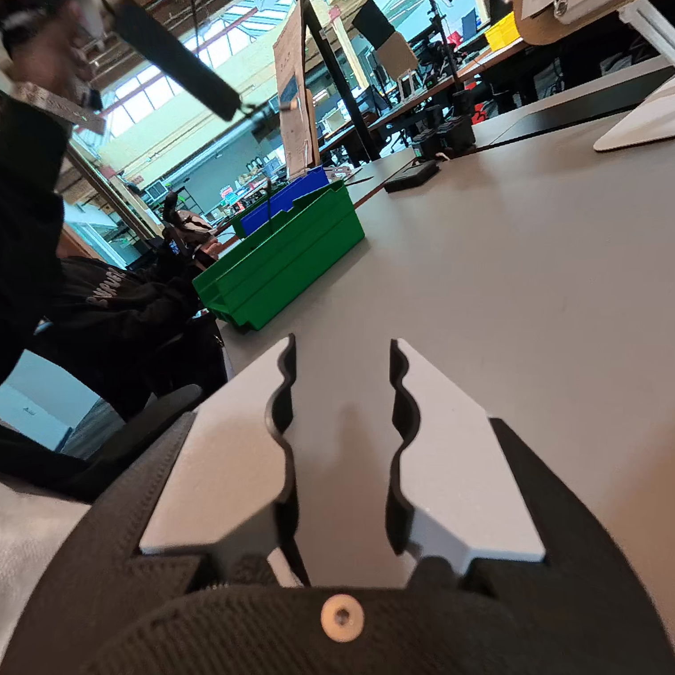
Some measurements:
- I need the depth offset of the spot at (x=88, y=396) relative to the spot at (x=665, y=609), please. (in meters)
- Approx. 4.37 m.
- I need the depth offset of the spot at (x=593, y=233) relative to the spot at (x=236, y=467), please. (in meters)
- Approx. 0.23 m.
- I need the depth offset of the spot at (x=73, y=104) relative to the spot at (x=229, y=563), please. (in meters)
- Approx. 0.44 m.
- Report the depth value at the spot at (x=618, y=351). (in meters)
- Approx. 0.20 m.
